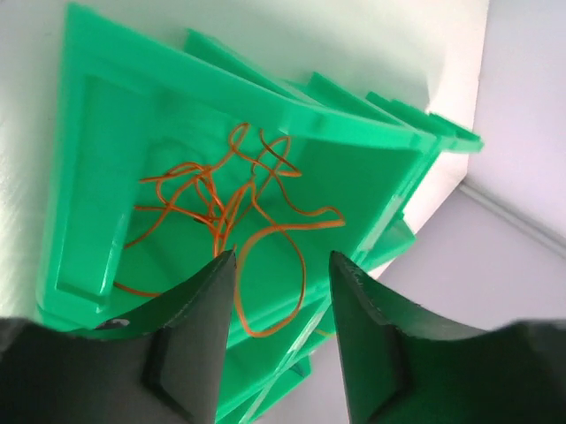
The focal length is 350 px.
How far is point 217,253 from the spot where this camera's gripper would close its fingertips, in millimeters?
67

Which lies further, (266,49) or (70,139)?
(266,49)

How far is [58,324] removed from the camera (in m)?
0.147

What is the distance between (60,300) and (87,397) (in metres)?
0.116

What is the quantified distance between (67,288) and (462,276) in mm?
832

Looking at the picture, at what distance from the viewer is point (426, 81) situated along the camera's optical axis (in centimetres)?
33.9

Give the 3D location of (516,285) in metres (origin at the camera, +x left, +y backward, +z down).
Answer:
(-0.505, -0.748, 0.149)

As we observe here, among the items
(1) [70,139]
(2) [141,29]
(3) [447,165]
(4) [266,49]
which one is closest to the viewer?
(1) [70,139]

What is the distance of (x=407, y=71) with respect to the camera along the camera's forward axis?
11.77 inches

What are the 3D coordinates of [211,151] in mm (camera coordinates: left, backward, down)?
(41, -194, -37)

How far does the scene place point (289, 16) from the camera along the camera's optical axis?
178 mm

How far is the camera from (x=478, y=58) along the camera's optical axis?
39.5cm

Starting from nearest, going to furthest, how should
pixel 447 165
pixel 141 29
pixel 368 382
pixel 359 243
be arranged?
1. pixel 368 382
2. pixel 141 29
3. pixel 359 243
4. pixel 447 165

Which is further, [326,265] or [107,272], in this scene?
[326,265]

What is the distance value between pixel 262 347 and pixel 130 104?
0.827 ft

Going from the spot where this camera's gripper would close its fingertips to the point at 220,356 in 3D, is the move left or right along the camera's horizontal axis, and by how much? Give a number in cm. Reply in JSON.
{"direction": "left", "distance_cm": 2.0}

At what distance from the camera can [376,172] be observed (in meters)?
0.218

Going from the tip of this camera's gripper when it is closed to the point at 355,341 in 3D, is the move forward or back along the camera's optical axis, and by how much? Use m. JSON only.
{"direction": "back", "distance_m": 0.056}

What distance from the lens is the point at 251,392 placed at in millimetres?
293

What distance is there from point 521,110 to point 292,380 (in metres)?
0.454

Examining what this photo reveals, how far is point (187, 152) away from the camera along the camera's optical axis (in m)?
0.182

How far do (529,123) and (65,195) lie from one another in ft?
1.717

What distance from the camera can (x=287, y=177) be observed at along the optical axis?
258 mm

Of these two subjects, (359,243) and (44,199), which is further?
(359,243)

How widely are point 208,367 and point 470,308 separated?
82.6 cm

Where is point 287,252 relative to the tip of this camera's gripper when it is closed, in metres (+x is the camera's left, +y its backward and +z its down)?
(-0.004, -0.086, 0.006)

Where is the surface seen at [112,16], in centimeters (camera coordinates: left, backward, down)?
(6.2, -12.4, -7.3)
